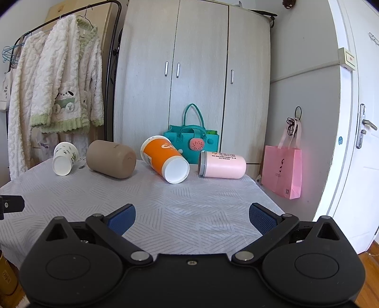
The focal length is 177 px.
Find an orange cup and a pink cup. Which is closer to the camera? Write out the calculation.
Orange cup: at (166, 158), depth ≈ 37.2 cm
Pink cup: at (223, 164), depth ≈ 41.5 cm
Compare the depths: 37.2 < 41.5
Closer: orange cup
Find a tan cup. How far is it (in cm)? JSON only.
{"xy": [111, 158], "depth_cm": 34.7}
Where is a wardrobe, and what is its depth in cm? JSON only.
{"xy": [190, 82], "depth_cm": 103.5}
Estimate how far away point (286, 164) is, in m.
0.856
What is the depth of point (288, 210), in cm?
89.6
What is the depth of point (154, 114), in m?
1.058
